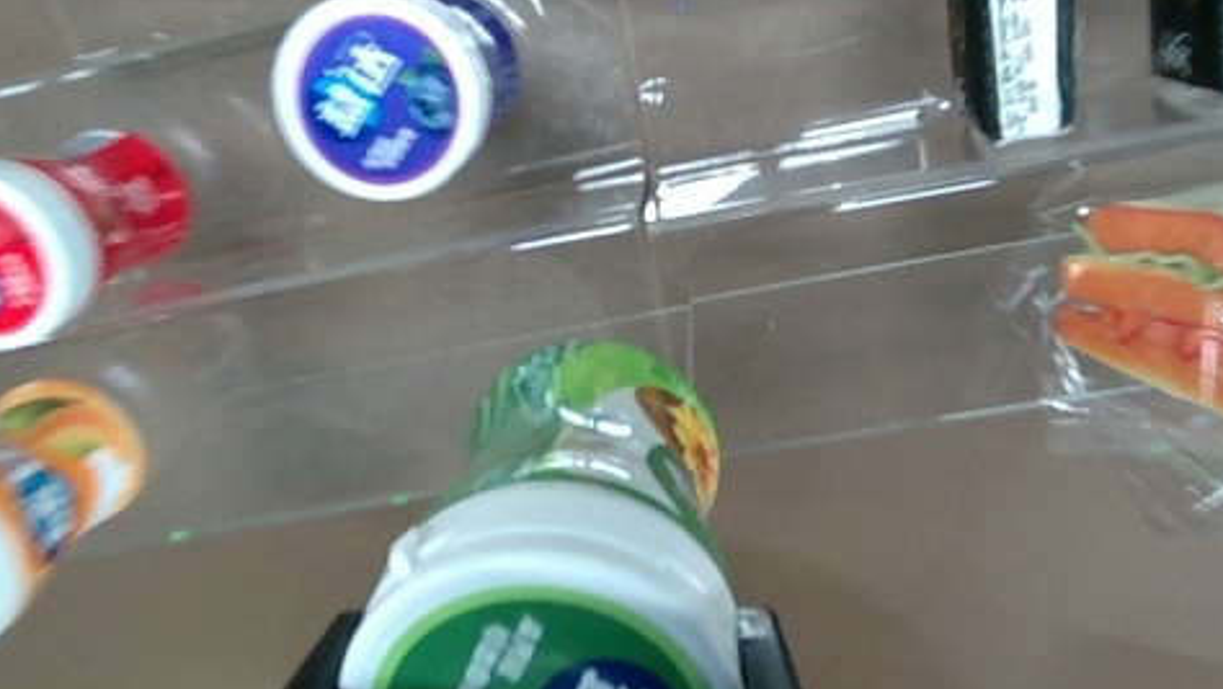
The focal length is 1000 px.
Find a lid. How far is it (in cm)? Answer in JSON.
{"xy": [383, 86], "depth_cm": 26.0}
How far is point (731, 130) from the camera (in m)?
0.422
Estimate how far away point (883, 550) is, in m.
0.480
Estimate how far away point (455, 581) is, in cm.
12.5
